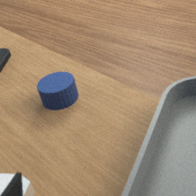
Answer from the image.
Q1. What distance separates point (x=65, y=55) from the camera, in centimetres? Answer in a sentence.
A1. Point (x=65, y=55) appears at a camera distance of 33.2 centimetres.

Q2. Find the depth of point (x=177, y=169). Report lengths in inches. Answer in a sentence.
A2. The z-distance from the camera to point (x=177, y=169) is 7.3 inches.

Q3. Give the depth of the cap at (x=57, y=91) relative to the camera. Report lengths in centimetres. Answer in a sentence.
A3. The cap at (x=57, y=91) appears at a camera distance of 24.9 centimetres.

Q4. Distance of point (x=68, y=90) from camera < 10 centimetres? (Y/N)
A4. N

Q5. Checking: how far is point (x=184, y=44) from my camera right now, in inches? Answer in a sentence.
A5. From the viewpoint of this photo, point (x=184, y=44) is 12.0 inches away.

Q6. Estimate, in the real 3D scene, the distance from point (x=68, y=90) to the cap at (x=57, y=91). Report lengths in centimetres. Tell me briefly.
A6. Straight-line distance, point (x=68, y=90) to the cap at (x=57, y=91): 0.9 centimetres.

